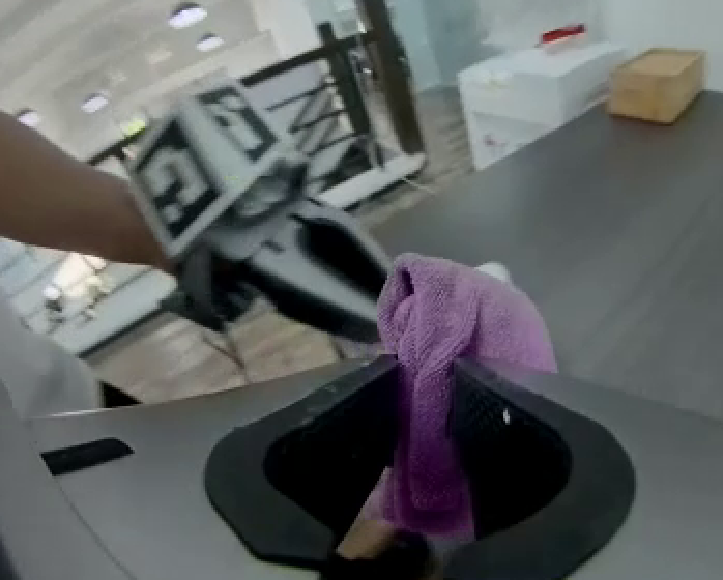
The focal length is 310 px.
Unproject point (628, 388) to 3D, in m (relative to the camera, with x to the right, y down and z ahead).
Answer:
(0.166, 0.075, 0.162)

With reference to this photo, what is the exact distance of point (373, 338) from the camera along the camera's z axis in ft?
0.602

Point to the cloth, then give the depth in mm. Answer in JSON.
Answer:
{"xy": [444, 363], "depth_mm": 108}

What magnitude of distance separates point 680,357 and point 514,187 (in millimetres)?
266

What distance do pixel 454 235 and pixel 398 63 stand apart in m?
1.838

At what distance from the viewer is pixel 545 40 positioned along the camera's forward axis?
39.6cm

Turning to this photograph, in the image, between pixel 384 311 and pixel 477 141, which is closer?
pixel 384 311

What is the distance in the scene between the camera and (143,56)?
129.73 inches

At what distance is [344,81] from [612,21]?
5.504ft

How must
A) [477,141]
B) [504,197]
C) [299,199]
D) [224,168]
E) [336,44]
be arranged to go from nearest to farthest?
[224,168] < [299,199] < [504,197] < [477,141] < [336,44]

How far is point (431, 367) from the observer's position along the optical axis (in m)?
0.109

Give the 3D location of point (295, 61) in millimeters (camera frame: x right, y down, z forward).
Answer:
(-425, -1233, 1440)

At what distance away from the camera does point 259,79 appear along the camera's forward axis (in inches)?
56.46

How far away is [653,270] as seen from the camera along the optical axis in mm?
196

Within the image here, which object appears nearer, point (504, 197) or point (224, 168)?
point (224, 168)

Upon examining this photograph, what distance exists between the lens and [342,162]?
7.130ft

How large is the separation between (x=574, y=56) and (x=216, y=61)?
199.29 inches

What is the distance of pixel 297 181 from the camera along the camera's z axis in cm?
20.2
